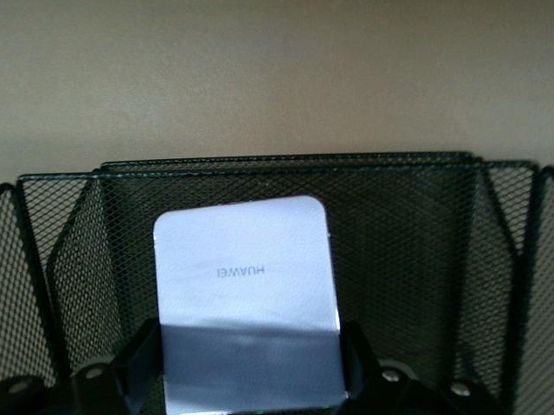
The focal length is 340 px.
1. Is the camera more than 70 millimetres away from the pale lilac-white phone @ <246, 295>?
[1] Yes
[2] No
1
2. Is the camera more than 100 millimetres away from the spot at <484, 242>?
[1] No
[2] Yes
2
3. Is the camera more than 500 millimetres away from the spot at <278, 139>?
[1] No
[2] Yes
1
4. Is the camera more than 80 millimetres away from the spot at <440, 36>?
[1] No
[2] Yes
2
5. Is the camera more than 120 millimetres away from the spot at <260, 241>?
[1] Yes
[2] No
1
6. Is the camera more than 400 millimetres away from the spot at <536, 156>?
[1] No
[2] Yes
1
